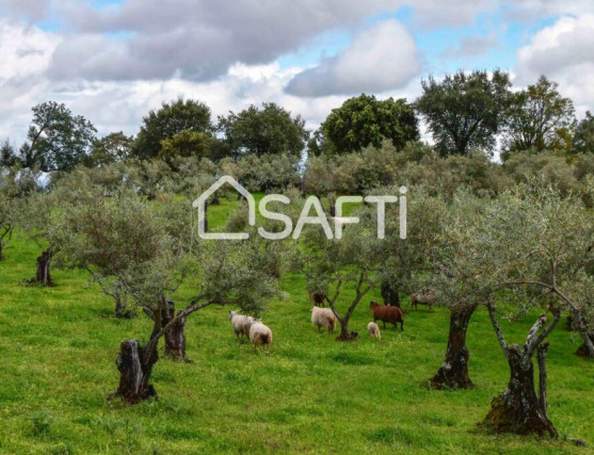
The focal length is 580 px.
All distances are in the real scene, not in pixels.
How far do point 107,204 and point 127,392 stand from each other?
7.37m

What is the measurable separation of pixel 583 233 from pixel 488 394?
12.4m

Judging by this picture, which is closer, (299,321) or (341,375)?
(341,375)

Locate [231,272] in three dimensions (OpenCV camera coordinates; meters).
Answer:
(-2.34, 1.61, 20.83)

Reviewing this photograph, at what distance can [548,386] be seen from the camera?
29681 mm

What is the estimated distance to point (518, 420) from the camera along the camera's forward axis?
69.2ft

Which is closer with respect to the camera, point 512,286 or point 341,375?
point 512,286

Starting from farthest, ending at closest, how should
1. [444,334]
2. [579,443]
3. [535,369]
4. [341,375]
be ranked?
[444,334]
[535,369]
[341,375]
[579,443]

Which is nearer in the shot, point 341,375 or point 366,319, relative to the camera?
point 341,375

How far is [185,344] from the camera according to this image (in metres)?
29.2

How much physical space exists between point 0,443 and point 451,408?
1741 centimetres

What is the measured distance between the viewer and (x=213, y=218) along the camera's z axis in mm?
74356

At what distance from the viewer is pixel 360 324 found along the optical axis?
4240 centimetres

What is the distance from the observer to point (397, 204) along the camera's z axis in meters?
32.6

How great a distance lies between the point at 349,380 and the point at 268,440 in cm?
976

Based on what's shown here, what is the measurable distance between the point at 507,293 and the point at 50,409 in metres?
16.5

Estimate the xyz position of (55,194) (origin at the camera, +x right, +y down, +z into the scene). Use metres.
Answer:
(-22.30, -3.06, 53.48)

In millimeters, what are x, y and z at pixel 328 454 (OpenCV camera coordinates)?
(987, 7002, 17865)

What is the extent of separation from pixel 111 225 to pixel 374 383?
566 inches

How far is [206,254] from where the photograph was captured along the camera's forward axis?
2182 cm

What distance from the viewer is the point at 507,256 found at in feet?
55.6

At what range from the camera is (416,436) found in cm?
1995

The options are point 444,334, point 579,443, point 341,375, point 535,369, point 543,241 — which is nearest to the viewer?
point 543,241
